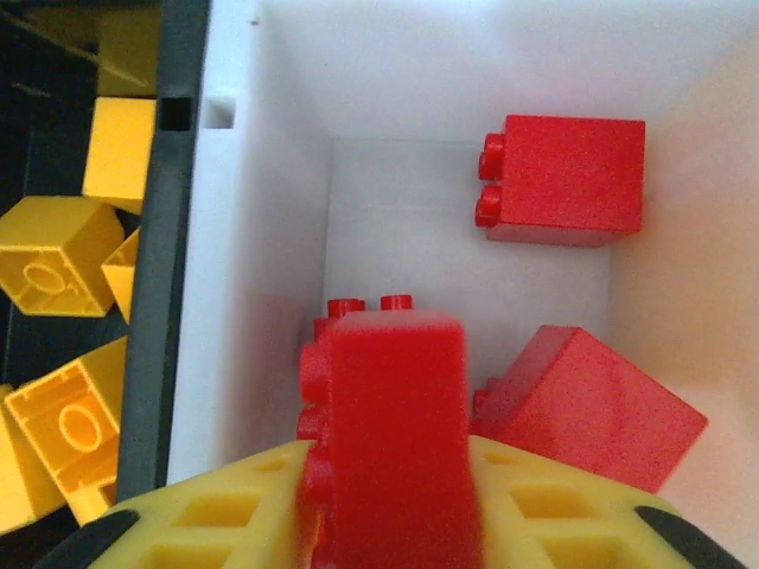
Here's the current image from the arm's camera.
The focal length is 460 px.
One person says the squared-up red brick @ (567, 178) is left of the held red brick @ (391, 403) in the camera view; another says right. Which word did the correct person use: left or right?
right
If this photo were flipped left-to-right, on which side would the squared-up red brick @ (567, 178) appear, right or left?
left
If something were placed exactly halfway between the tilted red brick @ (587, 403) and the held red brick @ (391, 403), would it appear to the right of the tilted red brick @ (587, 403)?
no
First claim: the held red brick @ (391, 403) is closer to the camera than the squared-up red brick @ (567, 178). Second claim: the squared-up red brick @ (567, 178) is closer to the camera than the held red brick @ (391, 403). Which should be rejected, the first claim or the second claim?
the second claim
